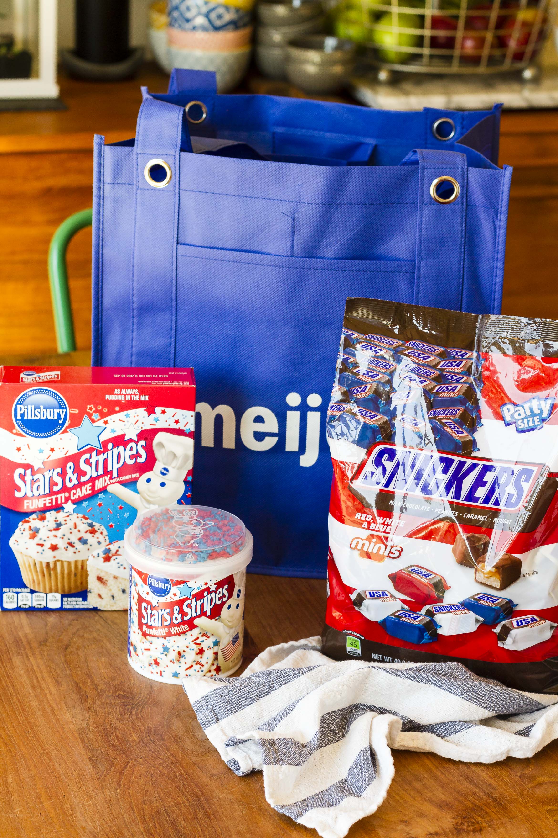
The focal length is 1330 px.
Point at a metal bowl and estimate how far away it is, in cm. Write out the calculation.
Position in the image: (319, 63)
Edges: (285, 66), (355, 59)
Size in pixels = √((355 - 285)² + (66 - 59)²) = 70 px
Physical size ≈ 9.6 cm
Distance = focal length × physical size / size in pixels = 1330 × 9.6 / 70 = 182.4 cm
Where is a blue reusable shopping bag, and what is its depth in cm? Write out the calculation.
Position in the image: (281, 271)
Edges: (193, 498), (356, 108)
Size in pixels = √((356 - 193)² + (498 - 108)²) = 423 px
Physical size ≈ 34.3 cm
Distance = focal length × physical size / size in pixels = 1330 × 34.3 / 423 = 107.8 cm
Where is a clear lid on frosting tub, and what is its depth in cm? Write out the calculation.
Position in the image: (190, 540)
Edges: (126, 535), (250, 543)
Size in pixels = √((250 - 126)² + (543 - 535)²) = 124 px
Physical size ≈ 8.8 cm
Distance = focal length × physical size / size in pixels = 1330 × 8.8 / 124 = 94.4 cm
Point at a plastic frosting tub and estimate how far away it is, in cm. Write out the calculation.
Position in the image: (186, 591)
Edges: (179, 683), (191, 507)
Size in pixels = √((191 - 179)² + (683 - 507)²) = 176 px
Physical size ≈ 12.4 cm
Distance = focal length × physical size / size in pixels = 1330 × 12.4 / 176 = 93.7 cm
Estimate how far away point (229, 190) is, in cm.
105.5
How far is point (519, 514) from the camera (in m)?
0.928
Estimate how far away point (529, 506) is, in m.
0.927
